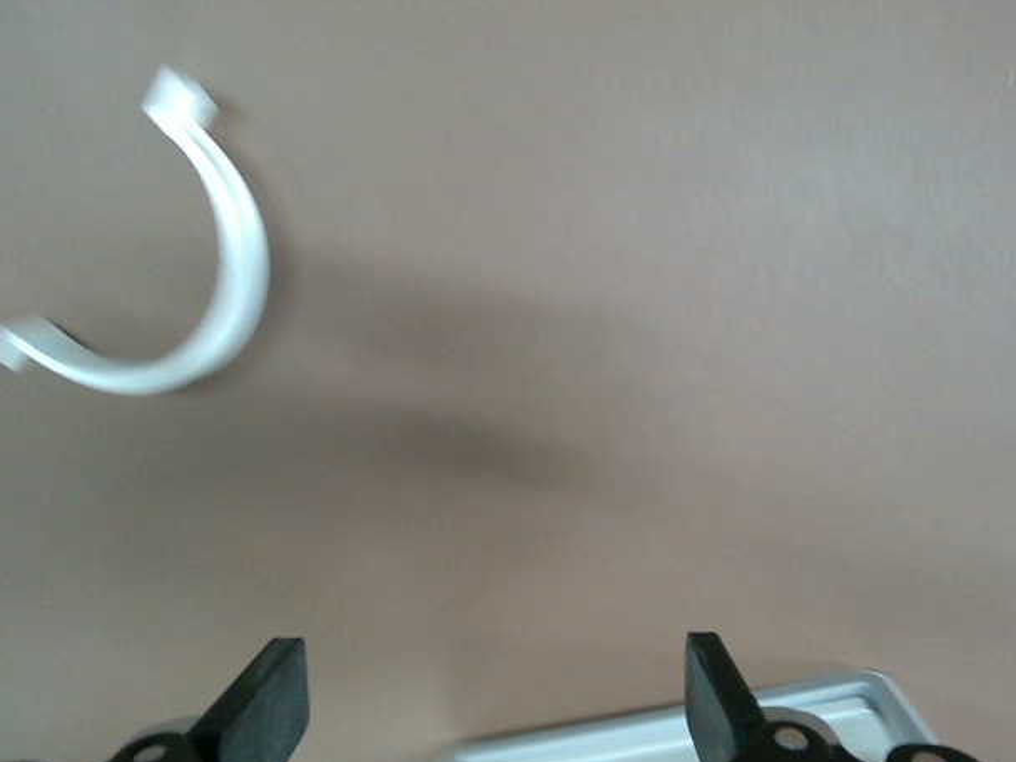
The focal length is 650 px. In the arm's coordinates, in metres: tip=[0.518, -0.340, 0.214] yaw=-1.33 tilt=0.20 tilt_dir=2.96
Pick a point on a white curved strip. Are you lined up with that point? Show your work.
White curved strip: at (176, 104)
Spot straight below the gripper: (552, 413)
Error right in the image ≈ -0.188 m
Error up in the image ≈ 0.167 m
Image right, in the arm's axes = (cos(yaw), sin(yaw)) = (cos(-1.33), sin(-1.33)) = (0.238, -0.971)
Image up, in the arm's axes = (-sin(yaw), cos(yaw)) = (0.971, 0.238)
Move = error right · image right + error up · image up = -0.188 · (0.238, -0.971) + 0.167 · (0.971, 0.238) = (0.117, 0.222) m
New position = tip + move = (0.518, -0.340) + (0.117, 0.222) = (0.635, -0.118) m
Distance to move = √(0.117² + 0.222²) = 0.251 m
Lined up (within 0.02 m)? 0.251 ≥ 0.02, so no
